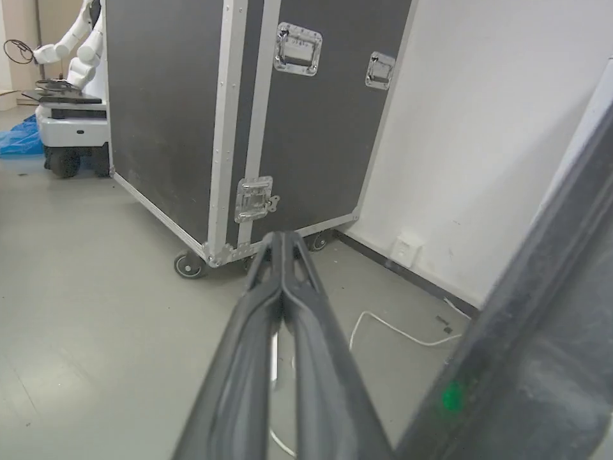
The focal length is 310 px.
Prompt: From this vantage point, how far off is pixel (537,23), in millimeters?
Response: Around 834mm.

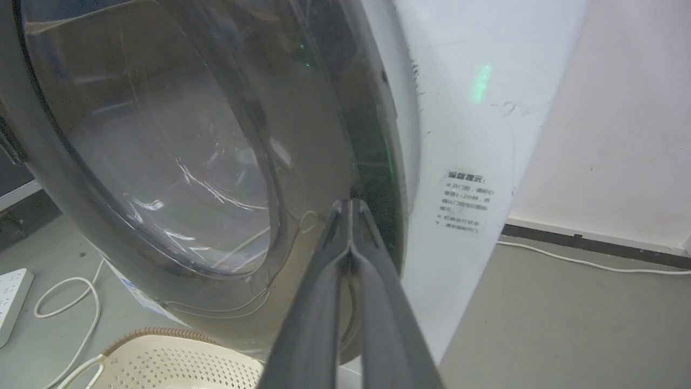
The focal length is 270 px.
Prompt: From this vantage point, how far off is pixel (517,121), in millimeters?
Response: Around 143mm.

